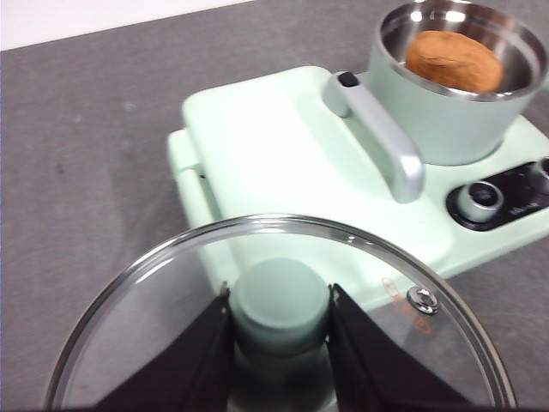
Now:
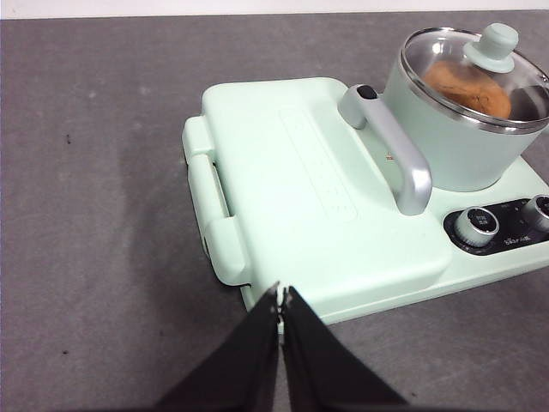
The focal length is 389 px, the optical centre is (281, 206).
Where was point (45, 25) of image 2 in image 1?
[24, 53]
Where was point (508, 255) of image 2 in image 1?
[516, 225]
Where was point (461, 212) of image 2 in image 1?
[462, 188]
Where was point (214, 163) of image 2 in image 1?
[202, 176]
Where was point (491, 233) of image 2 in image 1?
[494, 206]
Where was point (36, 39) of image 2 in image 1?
[16, 70]
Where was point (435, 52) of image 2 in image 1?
[415, 21]
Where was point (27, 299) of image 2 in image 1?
[41, 336]
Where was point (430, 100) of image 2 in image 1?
[413, 78]
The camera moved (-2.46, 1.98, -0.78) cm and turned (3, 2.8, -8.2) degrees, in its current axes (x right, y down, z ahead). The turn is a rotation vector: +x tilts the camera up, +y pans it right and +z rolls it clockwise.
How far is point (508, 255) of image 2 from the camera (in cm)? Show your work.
In image 1: (516, 225)
Lens distortion: small
Without the rotation = (516, 225) rotated by (-3, -2.8, 8.2) degrees = (486, 276)
Shift in x = 486 − 508 = -22 px
Pixels from centre = 486 − 281 = 205 px
Depth = (focal length × move right − pixels from centre × move ahead) ÷ shift = (389 × (-2.46) − 205 × (-0.78)) ÷ (-22) = (-956.94 − (-159.9)) ÷ (-22) = -797.04 ÷ (-22) = 36.2 cm
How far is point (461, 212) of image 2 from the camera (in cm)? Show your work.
In image 1: (462, 188)
Lens distortion: small
Without the rotation = (462, 188) rotated by (-3, -2.8, 8.2) degrees = (439, 233)
Shift in x = 439 − 461 = -22 px
Pixels from centre = 439 − 281 = 158 px
Depth = (focal length × move right − pixels from centre × move ahead) ÷ shift = (389 × (-2.46) − 158 × (-0.78)) ÷ (-22) = (-956.94 − (-123.24)) ÷ (-22) = -833.7 ÷ (-22) = 37.9 cm
